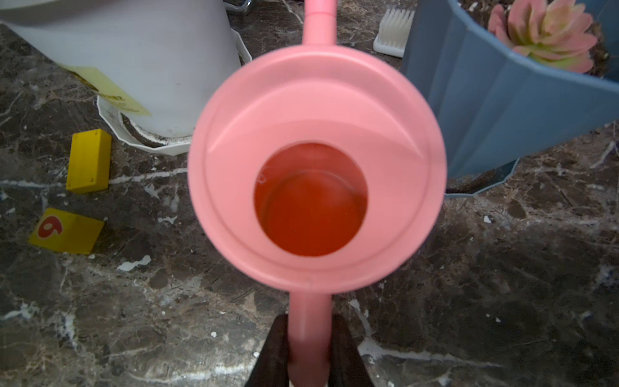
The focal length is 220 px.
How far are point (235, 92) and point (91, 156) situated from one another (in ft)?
0.775

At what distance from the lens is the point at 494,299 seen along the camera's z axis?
0.181 metres

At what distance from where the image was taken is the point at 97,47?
12.0 centimetres

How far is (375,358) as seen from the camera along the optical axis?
0.566 feet

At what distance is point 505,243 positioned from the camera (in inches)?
7.61

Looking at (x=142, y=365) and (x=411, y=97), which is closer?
(x=411, y=97)

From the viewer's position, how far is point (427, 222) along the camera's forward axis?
0.065 meters

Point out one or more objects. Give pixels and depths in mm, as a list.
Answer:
- white bristle brush (393,30): 242 mm

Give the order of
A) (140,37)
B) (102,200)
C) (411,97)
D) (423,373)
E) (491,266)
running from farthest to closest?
(102,200) > (491,266) > (423,373) > (140,37) > (411,97)

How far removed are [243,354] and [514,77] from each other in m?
0.236

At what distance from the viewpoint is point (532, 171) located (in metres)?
0.211

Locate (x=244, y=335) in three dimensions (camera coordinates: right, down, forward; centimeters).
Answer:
(-5.1, 10.6, 18.0)

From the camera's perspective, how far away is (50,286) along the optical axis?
197 mm

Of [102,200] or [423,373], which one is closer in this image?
[423,373]

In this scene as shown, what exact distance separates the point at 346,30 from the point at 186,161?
9.44 inches

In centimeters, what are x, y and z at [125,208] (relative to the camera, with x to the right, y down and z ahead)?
(-18.0, 0.9, 21.5)

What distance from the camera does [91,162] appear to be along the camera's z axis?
0.214 m

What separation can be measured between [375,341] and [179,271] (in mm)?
179
